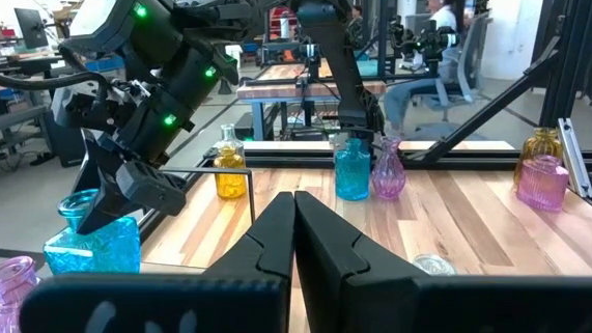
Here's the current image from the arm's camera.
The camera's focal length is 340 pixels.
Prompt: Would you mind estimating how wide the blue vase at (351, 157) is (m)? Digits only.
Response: 0.061

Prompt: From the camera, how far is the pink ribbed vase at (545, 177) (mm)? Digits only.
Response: 544

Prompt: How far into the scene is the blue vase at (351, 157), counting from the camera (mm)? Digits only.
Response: 621

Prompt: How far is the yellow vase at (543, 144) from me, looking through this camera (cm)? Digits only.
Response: 57.9

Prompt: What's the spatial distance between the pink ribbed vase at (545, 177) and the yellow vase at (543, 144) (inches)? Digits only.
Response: 2.7

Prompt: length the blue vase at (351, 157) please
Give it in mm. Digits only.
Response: 115

